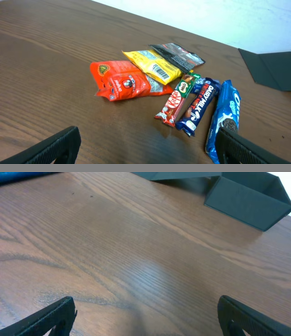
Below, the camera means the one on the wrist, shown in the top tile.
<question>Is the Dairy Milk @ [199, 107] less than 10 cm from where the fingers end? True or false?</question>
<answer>false</answer>
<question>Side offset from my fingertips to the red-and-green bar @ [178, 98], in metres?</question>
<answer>right by 0.061 m</answer>
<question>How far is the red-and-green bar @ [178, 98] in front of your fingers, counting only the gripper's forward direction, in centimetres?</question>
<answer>16.4 cm</answer>
